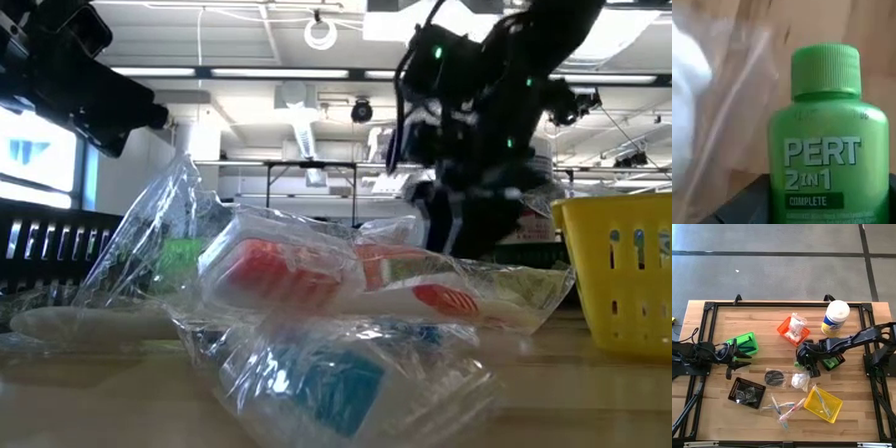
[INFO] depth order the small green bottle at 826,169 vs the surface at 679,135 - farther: surface at 679,135
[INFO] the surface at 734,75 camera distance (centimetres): 12.4
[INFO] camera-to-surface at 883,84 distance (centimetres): 12.6
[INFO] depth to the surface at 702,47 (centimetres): 12.5
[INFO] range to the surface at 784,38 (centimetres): 12.7
